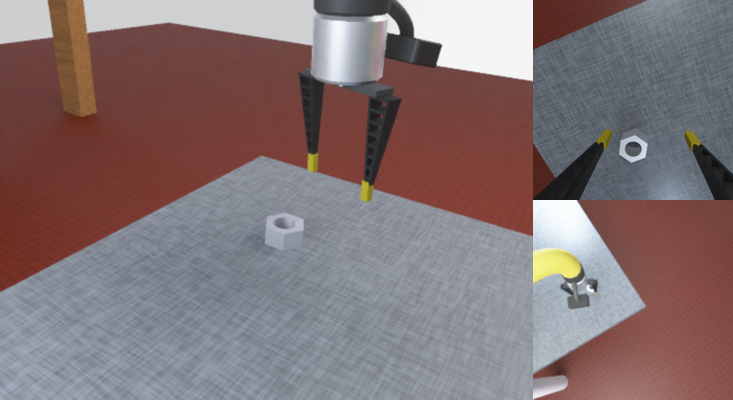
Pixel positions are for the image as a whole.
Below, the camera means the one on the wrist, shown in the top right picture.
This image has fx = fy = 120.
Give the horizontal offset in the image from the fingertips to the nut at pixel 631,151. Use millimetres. 27 millimetres to the left
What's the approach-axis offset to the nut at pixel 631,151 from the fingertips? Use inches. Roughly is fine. around 2 inches
